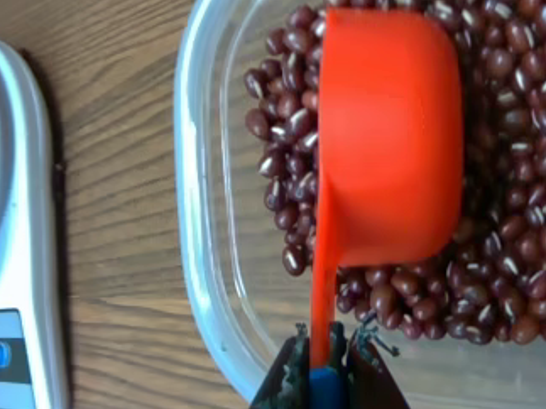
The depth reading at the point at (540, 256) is 124mm.
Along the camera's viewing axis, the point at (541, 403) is 151mm out.
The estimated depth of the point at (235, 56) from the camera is 138mm.
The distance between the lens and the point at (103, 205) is 293mm.
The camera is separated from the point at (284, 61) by 140mm.
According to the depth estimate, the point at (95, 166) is 298mm from the camera.
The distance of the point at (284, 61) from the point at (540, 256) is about 79mm.
